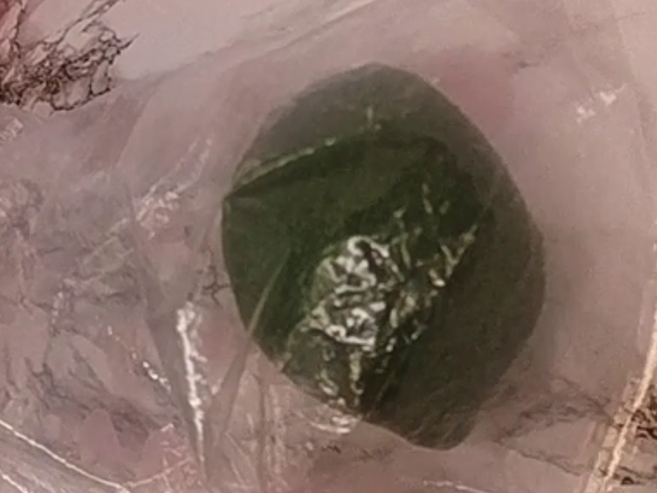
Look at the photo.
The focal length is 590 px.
far object pixel (x=621, y=274) vs pixel (x=54, y=350): Pixel (x=54, y=350).
depth reading for pixel (x=421, y=347): 0.112m.
straight-line distance pixel (x=621, y=274) to pixel (x=54, y=350): 0.208m.
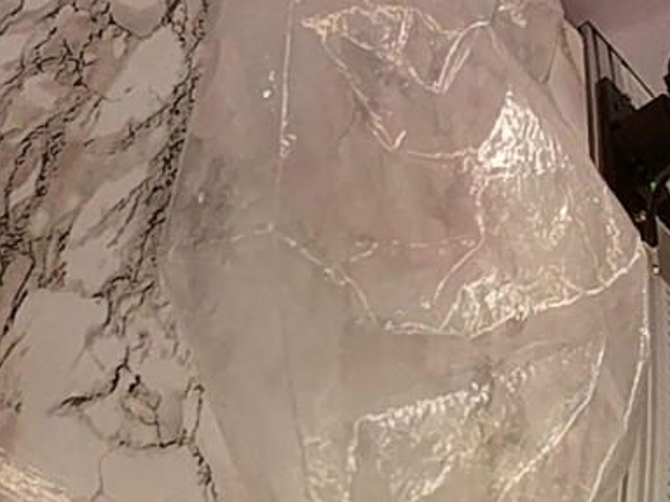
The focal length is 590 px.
depth reading for pixel (x=49, y=232): 0.192m.
straight-line distance pixel (x=215, y=468) to pixel (x=234, y=450): 0.010m.
